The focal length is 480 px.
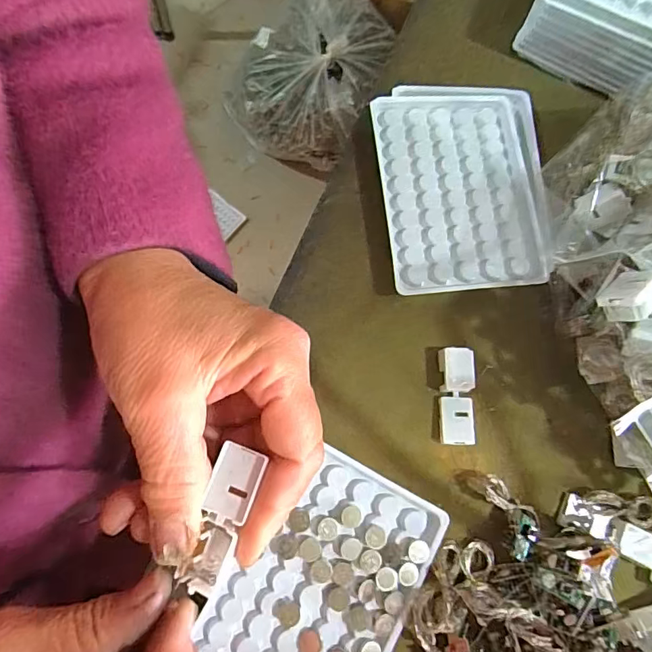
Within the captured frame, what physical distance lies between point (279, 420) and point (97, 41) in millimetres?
181

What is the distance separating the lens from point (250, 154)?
3.577 ft

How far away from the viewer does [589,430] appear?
0.282 meters

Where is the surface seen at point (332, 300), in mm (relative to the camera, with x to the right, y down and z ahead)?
(4, -15, 284)

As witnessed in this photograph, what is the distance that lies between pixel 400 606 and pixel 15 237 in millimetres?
245

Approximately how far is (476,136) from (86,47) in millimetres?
225

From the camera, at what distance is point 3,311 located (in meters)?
0.179

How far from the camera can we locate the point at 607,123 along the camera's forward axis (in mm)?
285

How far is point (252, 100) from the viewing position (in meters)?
0.944

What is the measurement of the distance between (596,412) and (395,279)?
0.474ft

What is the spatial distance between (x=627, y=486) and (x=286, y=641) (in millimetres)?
206

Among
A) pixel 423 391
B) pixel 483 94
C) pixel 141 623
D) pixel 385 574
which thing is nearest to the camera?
pixel 141 623

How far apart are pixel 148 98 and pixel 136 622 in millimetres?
214

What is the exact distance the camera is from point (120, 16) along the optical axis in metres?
0.218

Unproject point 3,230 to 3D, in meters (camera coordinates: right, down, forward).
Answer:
(-0.118, -0.035, 0.175)

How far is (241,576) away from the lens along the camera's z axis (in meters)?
0.243

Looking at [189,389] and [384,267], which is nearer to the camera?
[189,389]

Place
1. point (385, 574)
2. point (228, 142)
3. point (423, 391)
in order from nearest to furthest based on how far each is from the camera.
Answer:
point (385, 574) → point (423, 391) → point (228, 142)

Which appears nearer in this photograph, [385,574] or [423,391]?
[385,574]

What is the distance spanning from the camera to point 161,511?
0.569 ft

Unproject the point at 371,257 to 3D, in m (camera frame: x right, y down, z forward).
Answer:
(0.028, -0.042, 0.290)

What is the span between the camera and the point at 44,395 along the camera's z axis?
0.700 feet
